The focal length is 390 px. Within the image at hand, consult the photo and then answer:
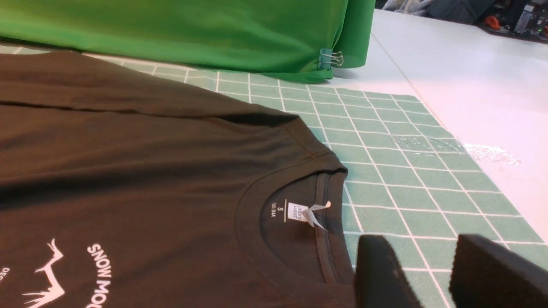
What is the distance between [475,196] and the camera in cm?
44.1

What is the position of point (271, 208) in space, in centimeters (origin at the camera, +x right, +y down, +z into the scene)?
(-1.0, 4.5, 37.1)

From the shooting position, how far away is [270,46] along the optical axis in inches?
24.91

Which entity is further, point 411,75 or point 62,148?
point 411,75

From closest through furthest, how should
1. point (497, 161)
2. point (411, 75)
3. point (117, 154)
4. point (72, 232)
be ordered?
point (72, 232) → point (117, 154) → point (497, 161) → point (411, 75)

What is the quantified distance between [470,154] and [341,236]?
275 millimetres

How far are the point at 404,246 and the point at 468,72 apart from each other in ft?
1.970

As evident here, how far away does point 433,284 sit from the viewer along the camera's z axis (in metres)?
0.323

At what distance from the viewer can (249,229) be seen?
343mm

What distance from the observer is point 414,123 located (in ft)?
1.891

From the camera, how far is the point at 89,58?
554 millimetres

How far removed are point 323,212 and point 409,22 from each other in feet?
3.098

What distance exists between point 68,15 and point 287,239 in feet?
1.697

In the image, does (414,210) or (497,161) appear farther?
(497,161)

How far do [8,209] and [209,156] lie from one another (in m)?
0.182

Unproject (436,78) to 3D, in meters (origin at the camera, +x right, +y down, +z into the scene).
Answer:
(0.300, -0.160, 0.757)

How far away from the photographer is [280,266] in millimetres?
313

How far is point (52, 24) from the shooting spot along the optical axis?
60.1 centimetres

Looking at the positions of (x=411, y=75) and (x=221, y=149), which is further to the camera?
(x=411, y=75)

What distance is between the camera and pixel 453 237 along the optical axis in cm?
37.7

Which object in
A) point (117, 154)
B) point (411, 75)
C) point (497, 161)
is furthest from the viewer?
point (411, 75)

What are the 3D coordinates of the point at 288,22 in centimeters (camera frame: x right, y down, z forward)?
(1.0, -22.1, 61.8)

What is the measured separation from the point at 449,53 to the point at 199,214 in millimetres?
798
